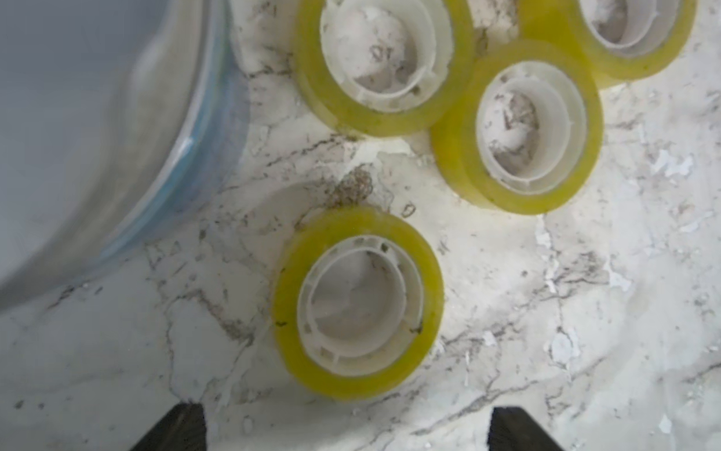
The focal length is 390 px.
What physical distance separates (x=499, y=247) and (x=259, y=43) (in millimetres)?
98

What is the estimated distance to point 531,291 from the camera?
0.459 ft

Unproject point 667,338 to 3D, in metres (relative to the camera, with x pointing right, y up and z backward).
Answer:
(0.117, -0.040, -0.156)

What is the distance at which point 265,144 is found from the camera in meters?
0.11

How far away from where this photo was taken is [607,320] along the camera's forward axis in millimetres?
149

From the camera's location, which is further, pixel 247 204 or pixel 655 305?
pixel 655 305

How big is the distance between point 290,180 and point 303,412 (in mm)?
69

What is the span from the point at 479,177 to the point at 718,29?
0.12 metres

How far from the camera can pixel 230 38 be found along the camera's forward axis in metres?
0.11

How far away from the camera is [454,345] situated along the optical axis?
0.14 meters

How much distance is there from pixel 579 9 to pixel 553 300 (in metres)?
0.09

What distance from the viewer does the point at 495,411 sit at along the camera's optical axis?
0.10m

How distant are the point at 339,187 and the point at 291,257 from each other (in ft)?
0.09

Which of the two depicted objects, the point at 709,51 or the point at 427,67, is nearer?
the point at 427,67

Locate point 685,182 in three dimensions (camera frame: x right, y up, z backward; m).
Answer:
(0.121, 0.015, -0.150)

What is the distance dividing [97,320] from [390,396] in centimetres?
9.2

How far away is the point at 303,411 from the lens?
0.13 meters

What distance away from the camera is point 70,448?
0.11 meters

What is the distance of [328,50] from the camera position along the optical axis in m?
0.10

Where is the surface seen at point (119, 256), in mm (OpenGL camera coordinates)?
(-68, -8, -108)
